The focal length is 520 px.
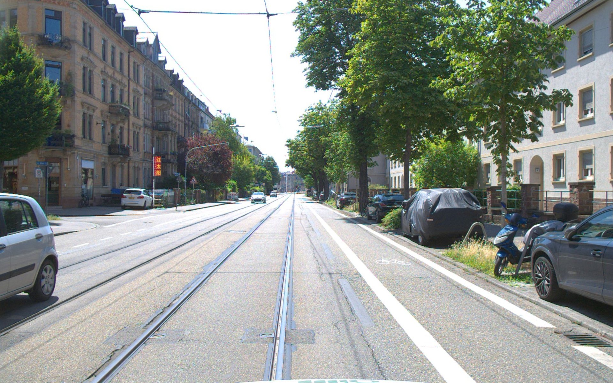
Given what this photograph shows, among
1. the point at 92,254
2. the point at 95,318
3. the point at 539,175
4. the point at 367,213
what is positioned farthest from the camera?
the point at 539,175

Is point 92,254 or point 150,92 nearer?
point 92,254

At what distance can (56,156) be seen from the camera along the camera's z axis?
128ft

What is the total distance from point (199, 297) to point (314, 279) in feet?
7.79

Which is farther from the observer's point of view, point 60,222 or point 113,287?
point 113,287

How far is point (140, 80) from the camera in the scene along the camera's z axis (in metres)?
56.9

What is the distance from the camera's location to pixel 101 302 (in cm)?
711

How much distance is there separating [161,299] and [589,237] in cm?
600

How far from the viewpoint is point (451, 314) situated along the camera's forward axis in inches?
269

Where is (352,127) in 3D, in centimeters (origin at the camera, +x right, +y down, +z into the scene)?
(271, -388, 3430)

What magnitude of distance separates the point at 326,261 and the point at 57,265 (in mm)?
5796

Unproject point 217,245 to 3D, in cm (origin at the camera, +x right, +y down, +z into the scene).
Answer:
(-267, 156, 1465)

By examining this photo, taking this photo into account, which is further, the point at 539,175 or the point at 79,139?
the point at 79,139

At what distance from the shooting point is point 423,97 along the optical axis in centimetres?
2073

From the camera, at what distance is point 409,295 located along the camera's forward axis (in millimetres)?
7984

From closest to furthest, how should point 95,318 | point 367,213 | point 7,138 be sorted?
point 95,318 < point 7,138 < point 367,213

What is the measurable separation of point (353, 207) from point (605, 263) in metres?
33.4

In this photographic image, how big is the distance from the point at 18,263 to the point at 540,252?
735 cm

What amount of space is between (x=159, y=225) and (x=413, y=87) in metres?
12.6

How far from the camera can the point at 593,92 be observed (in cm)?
2559

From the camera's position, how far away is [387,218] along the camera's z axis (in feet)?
75.6

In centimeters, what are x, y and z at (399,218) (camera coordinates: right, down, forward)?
(379, 123, 2231)

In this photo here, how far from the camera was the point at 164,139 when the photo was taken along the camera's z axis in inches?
2690
